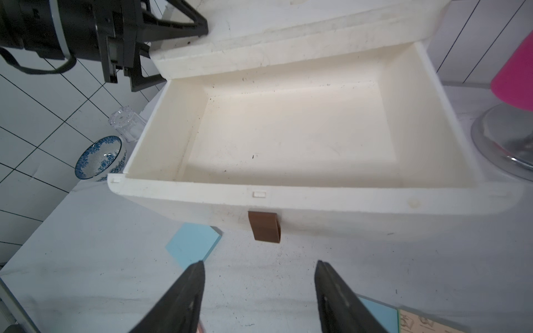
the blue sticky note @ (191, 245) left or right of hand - Left
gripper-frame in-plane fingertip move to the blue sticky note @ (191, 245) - Left by 126 mm and down by 184 mm
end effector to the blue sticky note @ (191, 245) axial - 181 mm
